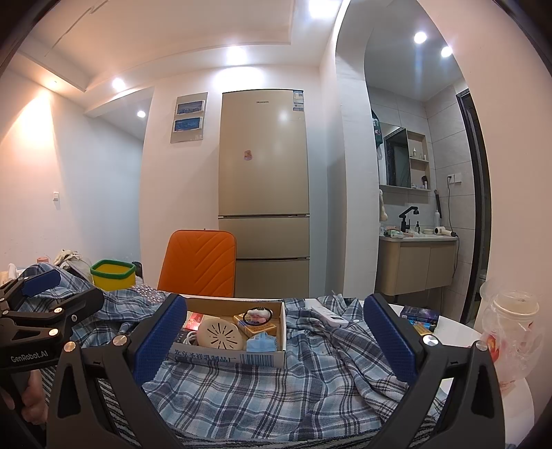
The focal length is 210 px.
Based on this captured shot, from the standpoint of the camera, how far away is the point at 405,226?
164.5 centimetres

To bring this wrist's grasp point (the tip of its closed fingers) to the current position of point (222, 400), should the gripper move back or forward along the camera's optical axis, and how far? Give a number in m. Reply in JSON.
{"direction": "forward", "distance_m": 0.072}

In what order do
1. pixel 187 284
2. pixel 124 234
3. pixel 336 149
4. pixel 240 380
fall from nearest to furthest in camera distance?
1. pixel 240 380
2. pixel 187 284
3. pixel 336 149
4. pixel 124 234

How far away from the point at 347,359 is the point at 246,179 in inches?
42.03

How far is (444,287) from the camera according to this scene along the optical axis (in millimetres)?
1487

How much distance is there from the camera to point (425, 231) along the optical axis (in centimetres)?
163.5

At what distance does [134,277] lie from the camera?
1.648ft

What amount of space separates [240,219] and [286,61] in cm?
163.5

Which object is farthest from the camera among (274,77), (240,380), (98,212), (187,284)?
(98,212)

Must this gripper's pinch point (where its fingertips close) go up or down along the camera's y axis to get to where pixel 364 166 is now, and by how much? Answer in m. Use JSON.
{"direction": "up", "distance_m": 0.469}

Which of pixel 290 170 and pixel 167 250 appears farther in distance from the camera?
pixel 290 170

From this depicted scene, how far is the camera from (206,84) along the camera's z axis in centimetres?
159.7

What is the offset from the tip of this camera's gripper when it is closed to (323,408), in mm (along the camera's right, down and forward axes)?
(55, 170, 52)

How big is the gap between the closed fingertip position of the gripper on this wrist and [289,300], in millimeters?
456

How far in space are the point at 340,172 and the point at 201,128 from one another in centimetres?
124.4

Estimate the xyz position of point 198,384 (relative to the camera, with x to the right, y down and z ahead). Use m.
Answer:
(-0.109, 0.213, 0.227)

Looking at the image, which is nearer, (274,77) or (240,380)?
(240,380)

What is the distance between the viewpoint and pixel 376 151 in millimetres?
1248

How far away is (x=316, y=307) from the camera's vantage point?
0.478 m

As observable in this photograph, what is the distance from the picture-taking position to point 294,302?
55.1cm

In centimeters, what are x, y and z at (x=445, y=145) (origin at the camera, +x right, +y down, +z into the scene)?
(168.8, -86.9, 147.5)

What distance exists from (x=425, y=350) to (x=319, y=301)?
0.521 m

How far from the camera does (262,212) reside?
1.189m

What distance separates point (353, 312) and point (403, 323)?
40.4cm

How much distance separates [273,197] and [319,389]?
105.1 cm

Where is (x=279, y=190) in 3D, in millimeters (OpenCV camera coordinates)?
(22, -239, 1184)

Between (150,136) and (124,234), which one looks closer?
(150,136)
